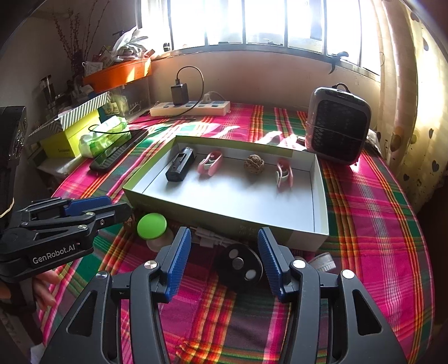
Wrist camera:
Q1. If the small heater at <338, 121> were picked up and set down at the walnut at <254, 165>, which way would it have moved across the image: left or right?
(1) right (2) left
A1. (2)

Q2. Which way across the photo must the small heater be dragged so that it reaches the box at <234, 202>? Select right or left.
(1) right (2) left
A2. (2)

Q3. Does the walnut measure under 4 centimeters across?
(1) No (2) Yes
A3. (2)

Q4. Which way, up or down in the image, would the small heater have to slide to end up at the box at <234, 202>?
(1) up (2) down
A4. (2)

